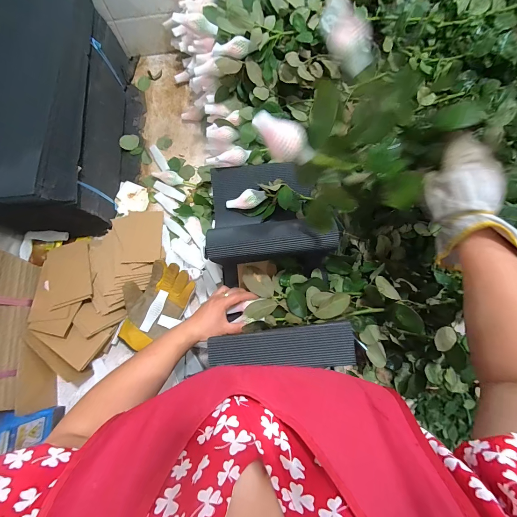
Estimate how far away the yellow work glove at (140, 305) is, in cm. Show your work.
Opposite edges: (118, 337), (193, 281)
Physical size ~ 20.5 cm
Apparent size = sqrt((193 - 118)**2 + (337 - 281)**2) = 94 px
Focal length ~ 270 px
Depth = focal length * physical size / apparent size = 270 * 20.5 / 94 = 58.9 cm
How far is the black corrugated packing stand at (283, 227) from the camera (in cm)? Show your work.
Opposite edges: (206, 233), (339, 233)
Physical size ~ 26.0 cm
Apparent size = 339 - 206 = 133 px
Depth = focal length * physical size / apparent size = 270 * 26.0 / 133 = 52.8 cm
